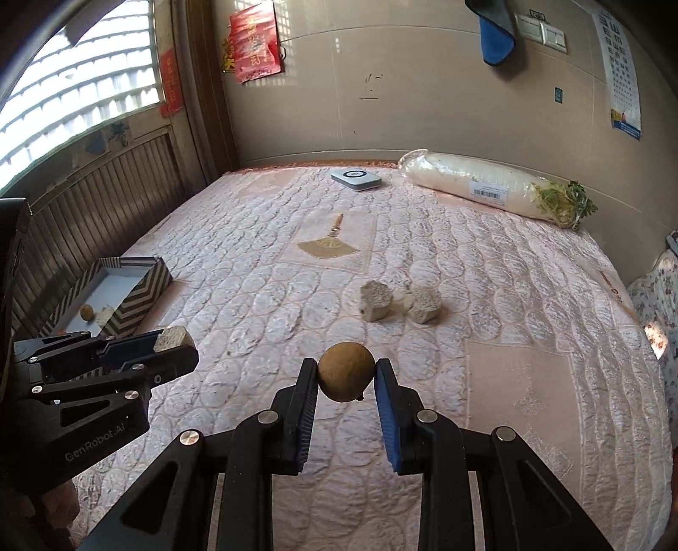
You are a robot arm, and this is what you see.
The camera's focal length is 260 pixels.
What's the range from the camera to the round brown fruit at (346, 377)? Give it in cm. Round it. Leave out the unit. 11
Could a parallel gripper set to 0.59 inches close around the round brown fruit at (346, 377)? no
